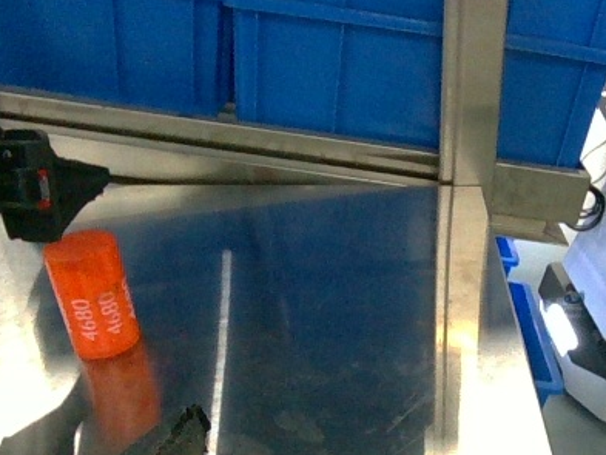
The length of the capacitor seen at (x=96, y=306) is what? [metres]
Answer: ~0.095 m
